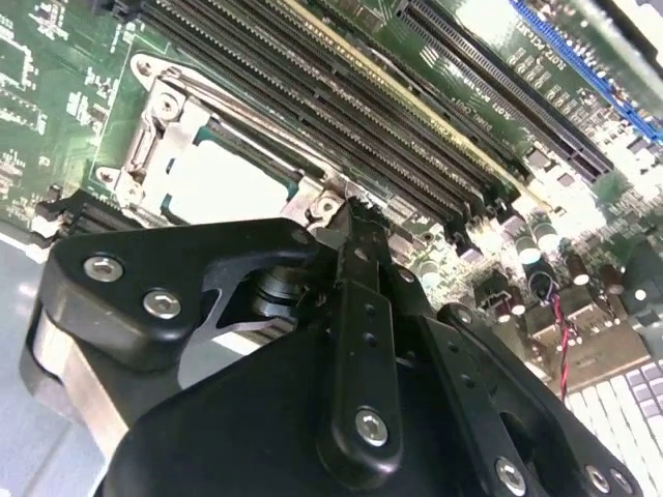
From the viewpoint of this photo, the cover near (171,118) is 15 cm away.
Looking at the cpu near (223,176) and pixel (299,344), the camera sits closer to pixel (299,344).
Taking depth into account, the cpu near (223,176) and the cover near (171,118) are 3 cm apart.
